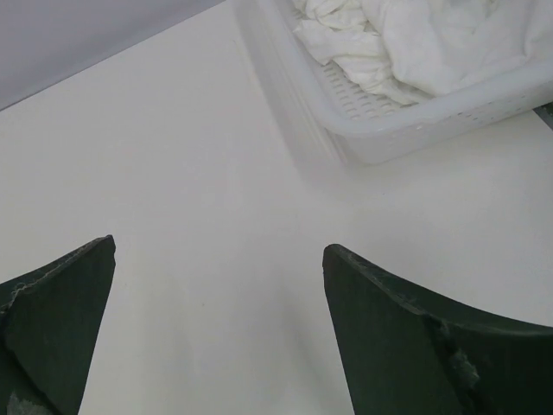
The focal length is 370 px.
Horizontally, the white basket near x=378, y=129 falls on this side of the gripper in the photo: right
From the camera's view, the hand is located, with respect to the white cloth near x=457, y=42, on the left.
